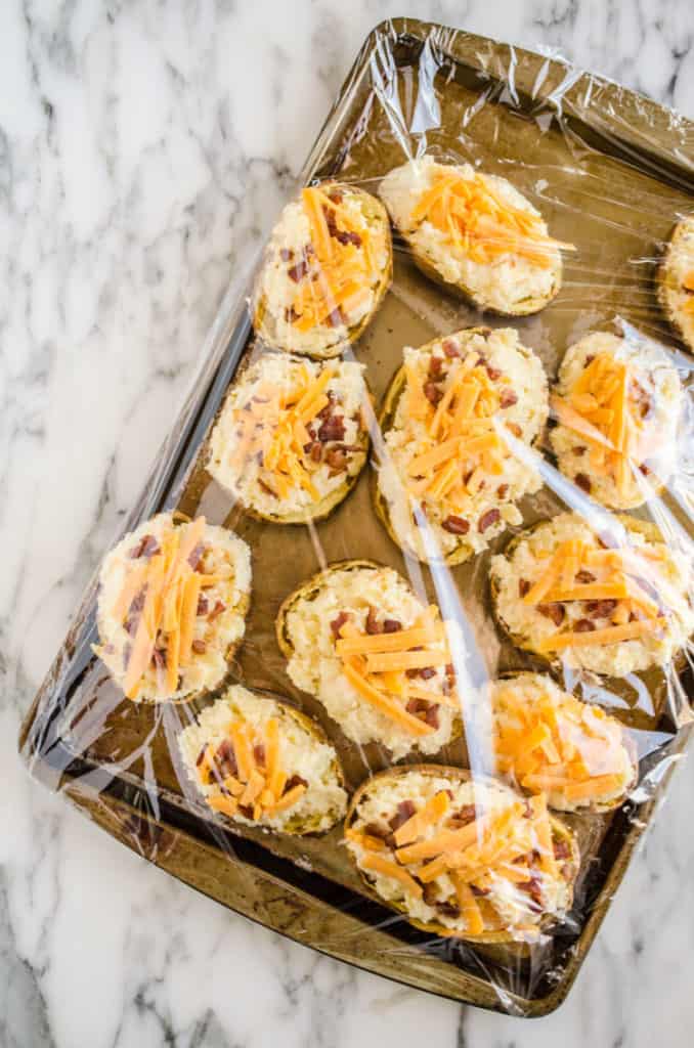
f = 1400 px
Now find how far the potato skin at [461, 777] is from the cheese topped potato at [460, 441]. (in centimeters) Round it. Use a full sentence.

The actual distance between the cheese topped potato at [460, 441] and the potato skin at [461, 777] is close to 15 centimeters.

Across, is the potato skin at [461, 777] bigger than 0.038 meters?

Yes.

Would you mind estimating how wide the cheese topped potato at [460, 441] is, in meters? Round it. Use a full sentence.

To fit around the cheese topped potato at [460, 441], the fingers should spread 0.08 meters.

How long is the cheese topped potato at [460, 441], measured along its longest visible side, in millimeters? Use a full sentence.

At its longest, the cheese topped potato at [460, 441] measures roughly 111 millimeters.

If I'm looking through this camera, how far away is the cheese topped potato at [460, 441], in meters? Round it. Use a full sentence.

The distance from the camera to the cheese topped potato at [460, 441] is 0.64 meters.

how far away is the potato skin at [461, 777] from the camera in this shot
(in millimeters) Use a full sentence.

The range from the camera to the potato skin at [461, 777] is 648 millimeters.

